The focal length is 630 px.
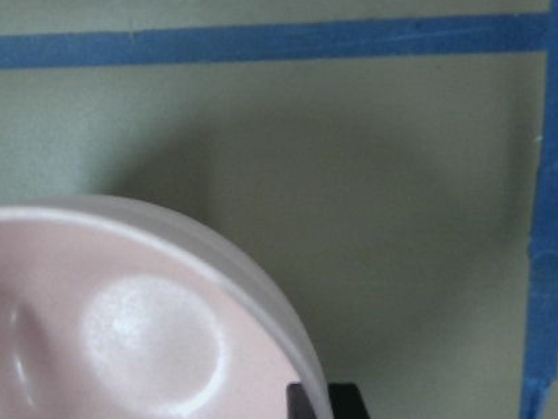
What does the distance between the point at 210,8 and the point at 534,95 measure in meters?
0.09

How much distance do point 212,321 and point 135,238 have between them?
1.54 inches

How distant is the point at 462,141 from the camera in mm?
171

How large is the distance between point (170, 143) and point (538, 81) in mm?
103

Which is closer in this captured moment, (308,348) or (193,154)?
(308,348)

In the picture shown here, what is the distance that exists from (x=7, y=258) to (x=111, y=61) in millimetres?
62

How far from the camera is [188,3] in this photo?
0.565 ft

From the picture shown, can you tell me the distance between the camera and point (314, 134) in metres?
0.18

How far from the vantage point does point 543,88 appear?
0.537 ft

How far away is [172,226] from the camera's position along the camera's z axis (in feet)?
0.53

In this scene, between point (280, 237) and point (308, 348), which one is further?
point (280, 237)

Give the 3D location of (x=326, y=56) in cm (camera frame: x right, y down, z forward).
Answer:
(1.3, -4.2, 17.0)

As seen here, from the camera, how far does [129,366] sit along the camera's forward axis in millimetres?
188

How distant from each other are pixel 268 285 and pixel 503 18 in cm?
9.2

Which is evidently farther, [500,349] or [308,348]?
[500,349]

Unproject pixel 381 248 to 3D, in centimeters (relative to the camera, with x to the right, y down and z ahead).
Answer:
(3.0, 1.1, 18.4)

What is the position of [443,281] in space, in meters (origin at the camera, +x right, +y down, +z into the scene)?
(0.048, 0.021, 0.183)

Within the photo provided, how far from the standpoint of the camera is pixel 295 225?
0.19 metres

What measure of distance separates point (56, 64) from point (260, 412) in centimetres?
11.7

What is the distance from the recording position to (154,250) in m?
0.17

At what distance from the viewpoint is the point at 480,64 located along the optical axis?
16.4cm
